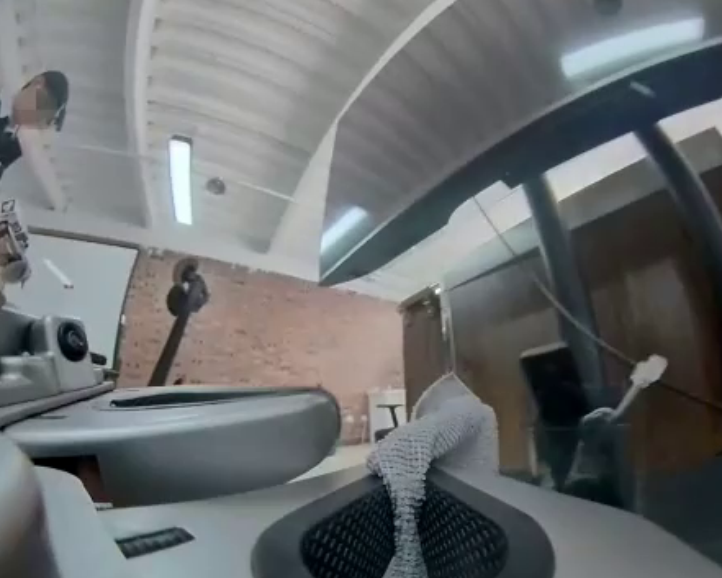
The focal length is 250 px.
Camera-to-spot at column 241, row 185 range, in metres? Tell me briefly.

2.96 m or so.

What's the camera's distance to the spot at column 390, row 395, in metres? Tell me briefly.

4.09 m from the camera.

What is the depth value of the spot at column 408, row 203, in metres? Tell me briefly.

Approximately 0.43 m.

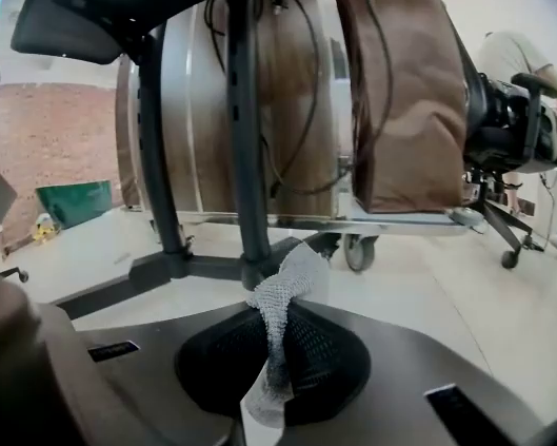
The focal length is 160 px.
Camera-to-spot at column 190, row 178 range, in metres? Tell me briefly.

0.41 m or so.

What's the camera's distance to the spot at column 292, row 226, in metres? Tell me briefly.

0.34 m from the camera.

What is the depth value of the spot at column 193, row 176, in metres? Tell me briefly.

Approximately 0.40 m.

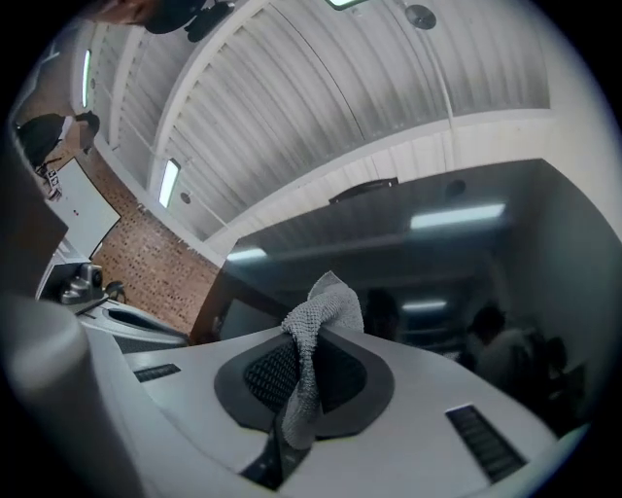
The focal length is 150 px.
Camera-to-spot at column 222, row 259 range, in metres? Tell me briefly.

3.63 m or so.

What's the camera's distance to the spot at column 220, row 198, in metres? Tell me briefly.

2.30 m from the camera.

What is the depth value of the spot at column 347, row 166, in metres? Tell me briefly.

Approximately 1.61 m.

